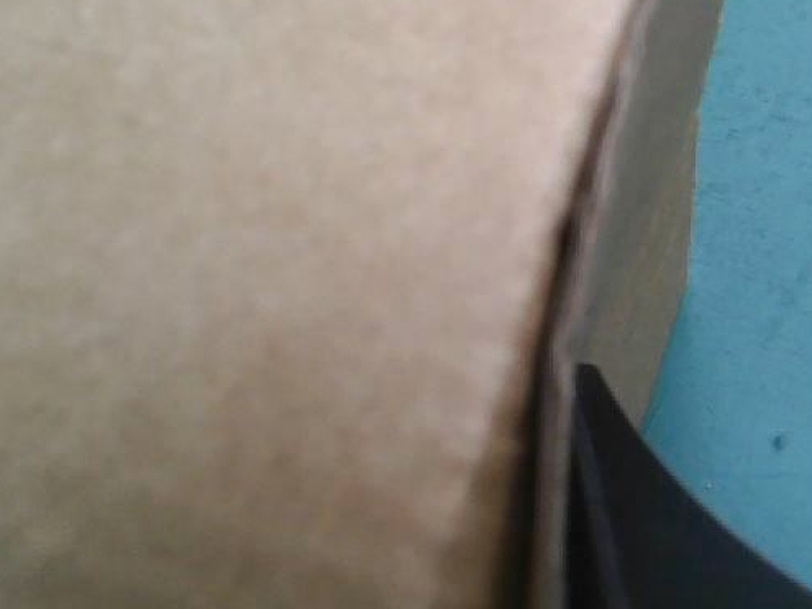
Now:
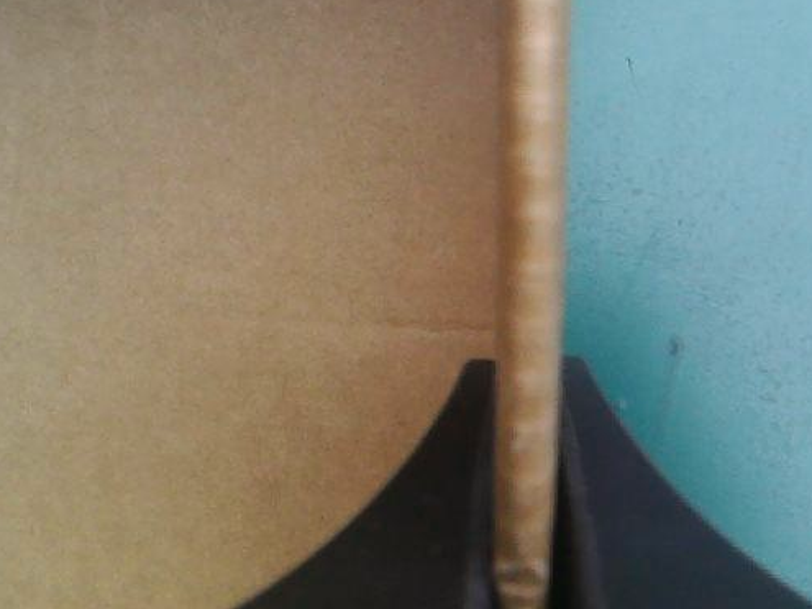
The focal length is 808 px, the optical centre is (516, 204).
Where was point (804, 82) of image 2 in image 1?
out of view
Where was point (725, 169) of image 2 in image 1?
out of view
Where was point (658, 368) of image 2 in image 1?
out of view
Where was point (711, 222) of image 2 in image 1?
out of view
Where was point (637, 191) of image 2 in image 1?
out of view
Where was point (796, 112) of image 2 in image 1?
out of view
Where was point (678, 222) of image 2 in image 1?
out of view
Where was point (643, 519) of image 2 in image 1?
on the gripper
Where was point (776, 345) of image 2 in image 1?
out of view
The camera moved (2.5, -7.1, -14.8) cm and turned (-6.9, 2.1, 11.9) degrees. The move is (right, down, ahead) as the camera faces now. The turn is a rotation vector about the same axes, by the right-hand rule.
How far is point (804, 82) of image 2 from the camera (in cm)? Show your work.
Same point in image 1: out of view, so can't triangulate
Depth ≈ 39.0 cm
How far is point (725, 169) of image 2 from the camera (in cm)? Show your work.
Same point in image 1: out of view, so can't triangulate
Depth ≈ 38.8 cm
